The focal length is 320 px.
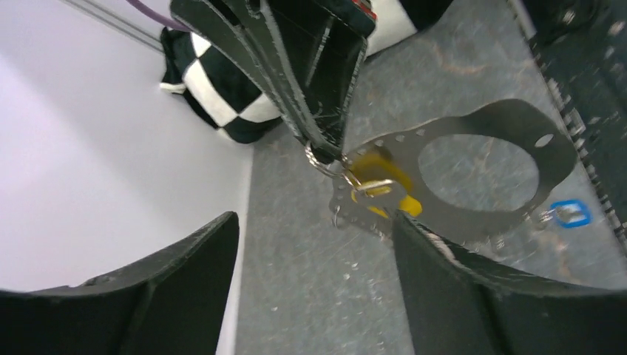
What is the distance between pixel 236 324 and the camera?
73.6 centimetres

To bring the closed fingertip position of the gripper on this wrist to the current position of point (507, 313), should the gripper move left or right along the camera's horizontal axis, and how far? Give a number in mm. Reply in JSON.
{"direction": "right", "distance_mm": 38}

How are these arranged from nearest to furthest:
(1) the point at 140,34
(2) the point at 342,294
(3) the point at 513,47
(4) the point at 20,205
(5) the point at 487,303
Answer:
(5) the point at 487,303 → (3) the point at 513,47 → (2) the point at 342,294 → (4) the point at 20,205 → (1) the point at 140,34

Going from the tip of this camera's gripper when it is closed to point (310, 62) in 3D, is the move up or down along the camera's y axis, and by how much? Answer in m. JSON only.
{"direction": "up", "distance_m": 0.077}

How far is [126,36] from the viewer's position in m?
0.833

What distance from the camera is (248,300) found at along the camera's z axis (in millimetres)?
729

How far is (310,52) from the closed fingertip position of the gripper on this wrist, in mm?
85

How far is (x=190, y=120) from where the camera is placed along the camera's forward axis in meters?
0.882

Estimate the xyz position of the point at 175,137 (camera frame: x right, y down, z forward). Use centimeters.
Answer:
(-37.5, -10.8, 83.4)

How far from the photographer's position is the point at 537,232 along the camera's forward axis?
0.355 meters

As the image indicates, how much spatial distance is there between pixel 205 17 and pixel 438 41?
49.5cm

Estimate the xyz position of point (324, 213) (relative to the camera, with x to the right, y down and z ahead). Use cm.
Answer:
(1.1, 6.9, 63.2)

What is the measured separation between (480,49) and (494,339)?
0.524 m

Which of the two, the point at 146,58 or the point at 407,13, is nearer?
the point at 407,13

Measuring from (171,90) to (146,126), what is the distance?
0.405 feet

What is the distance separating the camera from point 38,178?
606 mm

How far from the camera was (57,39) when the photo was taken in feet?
2.338

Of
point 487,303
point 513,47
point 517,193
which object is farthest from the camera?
point 513,47

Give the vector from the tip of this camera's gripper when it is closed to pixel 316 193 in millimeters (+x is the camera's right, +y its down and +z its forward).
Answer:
(-3, 12, 523)

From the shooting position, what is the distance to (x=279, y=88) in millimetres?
152

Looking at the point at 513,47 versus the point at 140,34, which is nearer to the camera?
the point at 513,47

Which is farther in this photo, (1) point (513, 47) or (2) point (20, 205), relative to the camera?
(2) point (20, 205)

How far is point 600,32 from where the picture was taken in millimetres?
369

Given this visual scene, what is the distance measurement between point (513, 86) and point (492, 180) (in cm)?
13.4

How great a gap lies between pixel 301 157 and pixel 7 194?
555 mm

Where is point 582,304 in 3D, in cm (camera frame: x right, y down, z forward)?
(3.6, 1.7, 4.3)

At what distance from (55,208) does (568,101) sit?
2.779 ft
